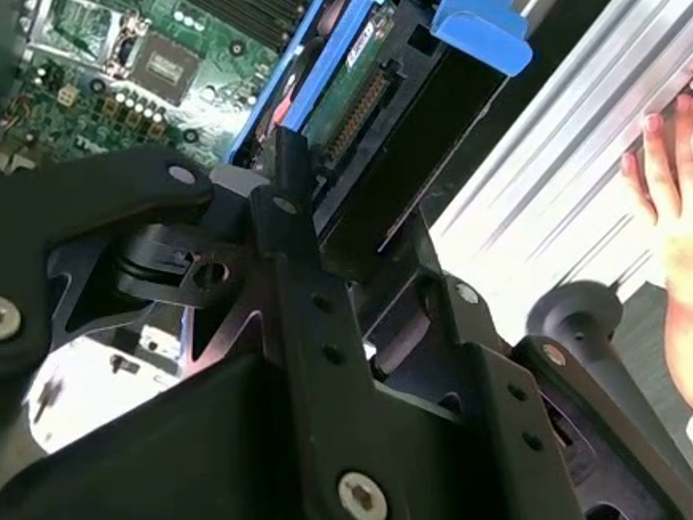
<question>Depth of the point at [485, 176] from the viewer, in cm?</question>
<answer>50.4 centimeters</answer>
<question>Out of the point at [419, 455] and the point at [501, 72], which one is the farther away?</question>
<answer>The point at [501, 72]</answer>
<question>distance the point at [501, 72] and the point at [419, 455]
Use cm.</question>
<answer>7.5 centimeters</answer>
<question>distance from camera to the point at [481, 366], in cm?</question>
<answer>9.9 centimeters</answer>
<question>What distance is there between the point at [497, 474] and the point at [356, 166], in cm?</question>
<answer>7.0 centimeters</answer>
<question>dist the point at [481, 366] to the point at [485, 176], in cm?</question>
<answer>42.2 centimeters</answer>
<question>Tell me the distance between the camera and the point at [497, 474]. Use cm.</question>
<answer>8.1 centimeters</answer>
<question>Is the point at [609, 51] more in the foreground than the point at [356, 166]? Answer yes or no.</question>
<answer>No</answer>
